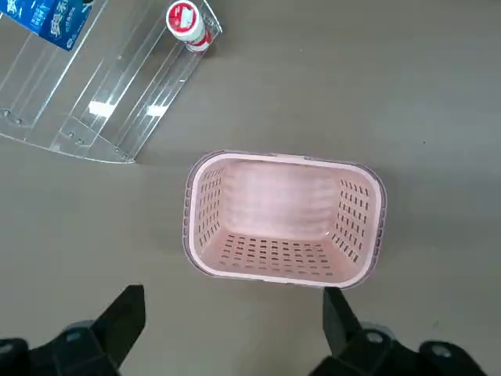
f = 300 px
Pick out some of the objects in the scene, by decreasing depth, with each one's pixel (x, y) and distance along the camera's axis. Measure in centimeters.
1. pink plastic basket: [294, 219], 63.0 cm
2. clear acrylic rack: [102, 99], 60.9 cm
3. white bottle: [185, 21], 47.1 cm

